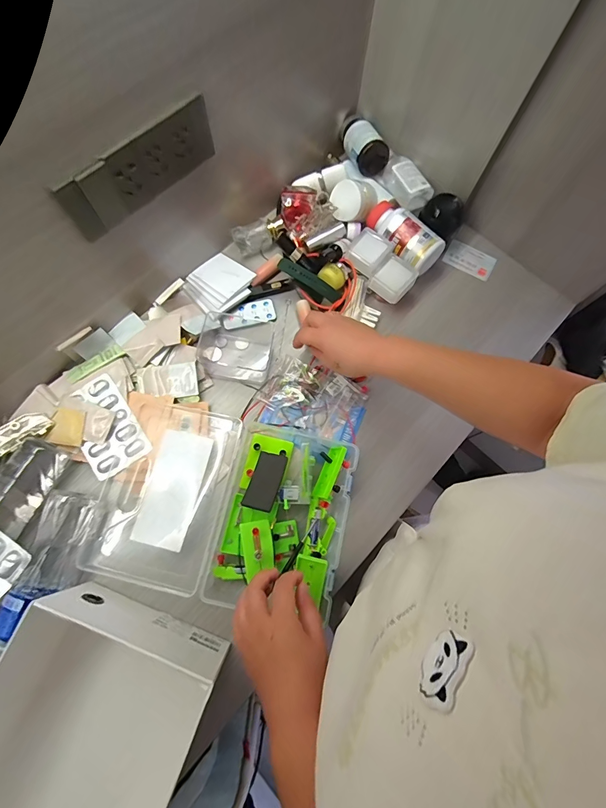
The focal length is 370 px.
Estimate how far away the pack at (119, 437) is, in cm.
52.0
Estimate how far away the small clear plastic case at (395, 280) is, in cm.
58.2
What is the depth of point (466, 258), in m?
0.636
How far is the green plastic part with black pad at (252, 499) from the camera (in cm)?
48.7
